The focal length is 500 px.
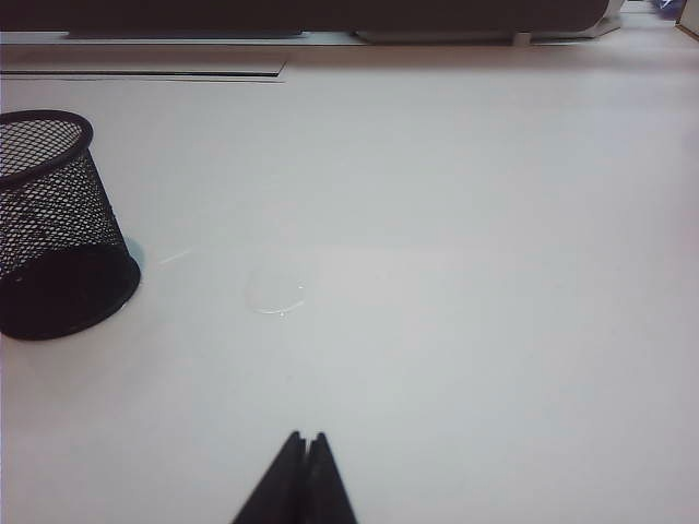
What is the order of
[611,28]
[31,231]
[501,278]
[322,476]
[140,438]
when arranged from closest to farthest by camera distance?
[322,476] → [140,438] → [31,231] → [501,278] → [611,28]

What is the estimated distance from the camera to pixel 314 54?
27.52 inches

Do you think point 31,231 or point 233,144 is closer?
point 31,231

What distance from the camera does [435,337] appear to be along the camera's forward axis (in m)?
0.277

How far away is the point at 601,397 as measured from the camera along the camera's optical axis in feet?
0.805

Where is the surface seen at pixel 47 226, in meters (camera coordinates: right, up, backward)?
(-0.159, 0.018, -0.257)

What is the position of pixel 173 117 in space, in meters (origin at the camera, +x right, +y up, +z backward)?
(-0.193, 0.152, -0.528)

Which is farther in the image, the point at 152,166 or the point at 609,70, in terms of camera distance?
the point at 609,70

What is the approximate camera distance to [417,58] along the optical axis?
680 mm

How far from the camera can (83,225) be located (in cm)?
27.2

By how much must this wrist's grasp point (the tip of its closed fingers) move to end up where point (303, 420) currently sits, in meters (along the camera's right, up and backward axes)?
(-0.016, -0.039, -0.141)

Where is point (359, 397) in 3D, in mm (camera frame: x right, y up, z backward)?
(2, -68, -247)

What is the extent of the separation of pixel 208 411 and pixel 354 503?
84mm

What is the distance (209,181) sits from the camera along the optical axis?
16.52 inches

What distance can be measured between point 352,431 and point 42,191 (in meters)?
0.188

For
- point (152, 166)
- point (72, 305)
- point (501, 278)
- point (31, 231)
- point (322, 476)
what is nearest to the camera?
point (322, 476)

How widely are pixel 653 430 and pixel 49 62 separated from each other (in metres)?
0.804

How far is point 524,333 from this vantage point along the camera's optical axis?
27.9 cm

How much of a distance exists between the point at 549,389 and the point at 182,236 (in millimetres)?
259

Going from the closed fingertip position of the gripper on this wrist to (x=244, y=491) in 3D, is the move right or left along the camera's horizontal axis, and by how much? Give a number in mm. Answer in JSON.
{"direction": "left", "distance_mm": 38}

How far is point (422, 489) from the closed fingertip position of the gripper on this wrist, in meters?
0.134

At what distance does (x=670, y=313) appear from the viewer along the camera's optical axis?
0.290 metres

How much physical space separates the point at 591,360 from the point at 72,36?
0.872 metres

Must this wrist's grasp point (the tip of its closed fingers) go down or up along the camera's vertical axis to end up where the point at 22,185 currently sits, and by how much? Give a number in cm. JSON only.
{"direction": "up", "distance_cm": 7.2}

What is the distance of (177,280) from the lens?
0.319 meters

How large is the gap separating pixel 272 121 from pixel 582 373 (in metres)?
0.387
